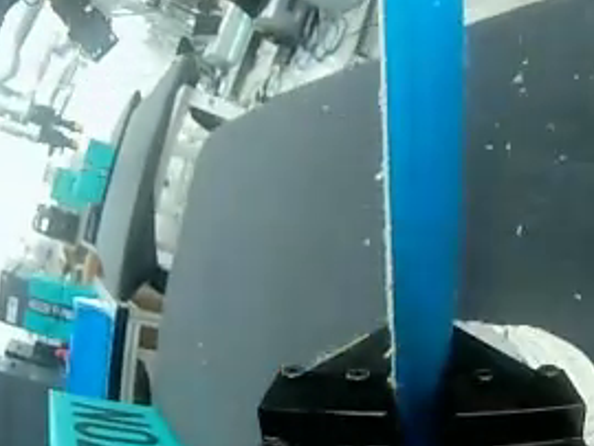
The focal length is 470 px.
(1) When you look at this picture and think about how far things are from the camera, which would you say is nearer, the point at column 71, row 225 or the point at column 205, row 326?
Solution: point at column 205, row 326
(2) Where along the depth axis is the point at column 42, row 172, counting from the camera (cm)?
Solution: 464.6
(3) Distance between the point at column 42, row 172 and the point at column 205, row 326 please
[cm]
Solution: 505.2
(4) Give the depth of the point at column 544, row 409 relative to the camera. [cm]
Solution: 7.5
